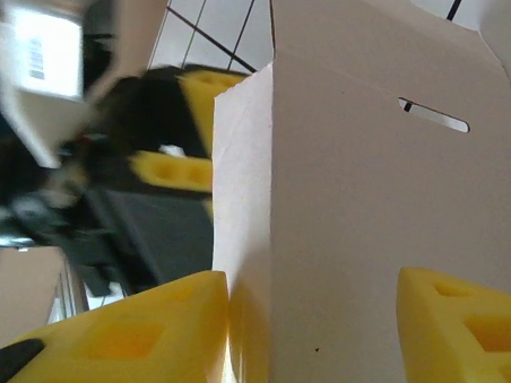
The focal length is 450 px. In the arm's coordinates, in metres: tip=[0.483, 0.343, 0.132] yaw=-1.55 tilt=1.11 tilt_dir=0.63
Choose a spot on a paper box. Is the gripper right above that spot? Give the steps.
Paper box: pixel (371, 192)
Going straight down, the gripper lands at: (312, 292)
Error right in the picture ≈ -0.003 m
Error up in the picture ≈ 0.024 m
Picture right, in the arm's axes = (cos(yaw), sin(yaw)) = (cos(-1.55), sin(-1.55)) = (0.021, -1.000)
Picture up, in the arm's axes = (-sin(yaw), cos(yaw)) = (1.000, 0.021)
Move = error right × picture right + error up × picture up = -0.003 × (0.021, -1.000) + 0.024 × (1.000, 0.021) = (0.024, 0.004) m
Target = tip + move = (0.483, 0.343) + (0.024, 0.004) = (0.507, 0.347) m
Length of the move = √(0.024² + 0.004²) = 0.024 m
Lined up (within 0.02 m)? 0.024 ≥ 0.02, so no
